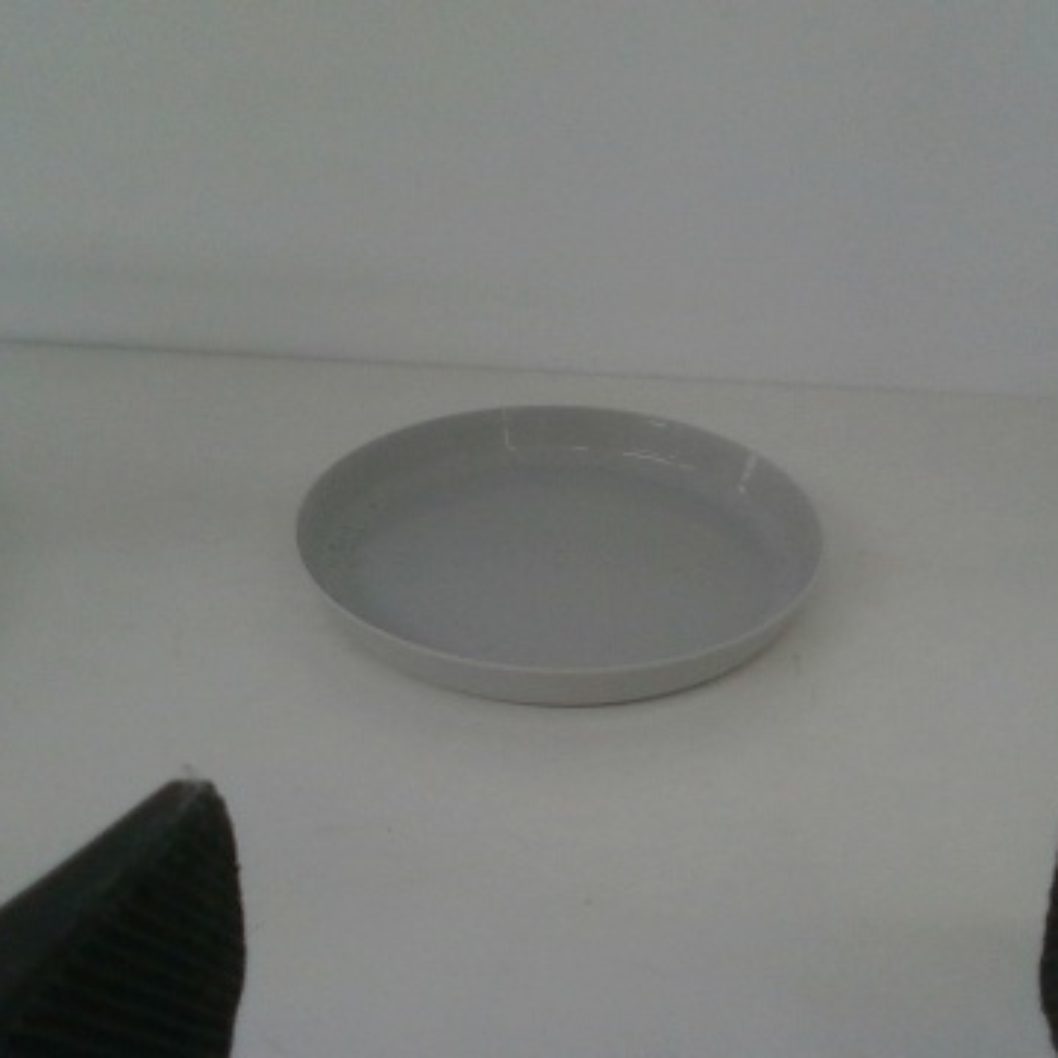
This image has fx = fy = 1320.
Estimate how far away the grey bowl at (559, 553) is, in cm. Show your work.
Actual size ≈ 17.9 cm
Opposite edges: (301, 555), (821, 555)
Apparent size = 821 − 301 = 520 px
Distance = focal length × actual size / apparent size = 1320 × 17.9 / 520 = 45.4 cm
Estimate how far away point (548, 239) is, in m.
0.598
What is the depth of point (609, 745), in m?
0.389
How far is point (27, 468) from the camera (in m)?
0.527
